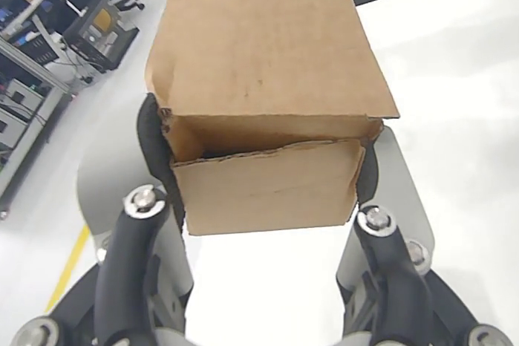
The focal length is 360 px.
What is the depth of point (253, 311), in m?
0.50
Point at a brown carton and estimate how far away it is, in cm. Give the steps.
Position in the image: (271, 90)
Endpoints: (162, 116), (392, 99)
Size in pixels = sqrt((392 - 162)^2 + (116 - 99)^2) = 231 px
Real size ≈ 7.2 cm
Depth = focal length * real size / size in pixels = 360 * 7.2 / 231 = 11.2 cm
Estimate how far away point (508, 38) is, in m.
0.51
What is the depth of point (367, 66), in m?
0.12
